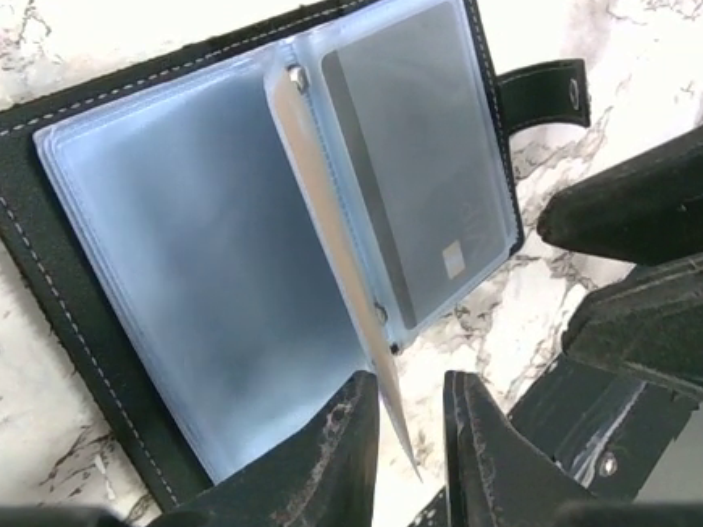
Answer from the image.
Let me know the depth of point (315, 374). Report lengths in cm. -> 19.4
Let me know the depth of point (571, 133). Report lengths in cm. -> 28.0
Let me know the depth of point (217, 62). Report lengths in cm. -> 17.2
Let me know the depth of point (333, 21). Report lengths in cm. -> 18.7
Let me know the depth of point (396, 328). Report lengths in cm. -> 21.1
Let me know the depth of point (89, 264). Report lengths in cm. -> 15.4
